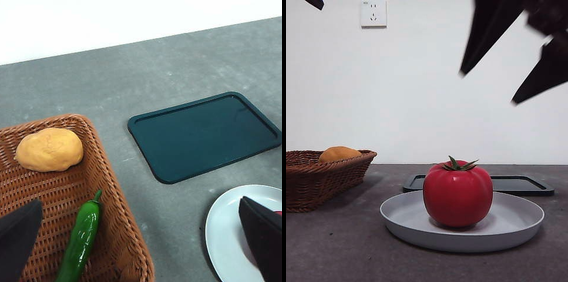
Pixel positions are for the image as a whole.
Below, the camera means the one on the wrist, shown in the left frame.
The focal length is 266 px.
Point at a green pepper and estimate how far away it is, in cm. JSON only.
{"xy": [80, 236], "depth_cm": 32.8}
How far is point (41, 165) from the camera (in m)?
0.388
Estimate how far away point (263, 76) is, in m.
0.676
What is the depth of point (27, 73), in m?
0.631
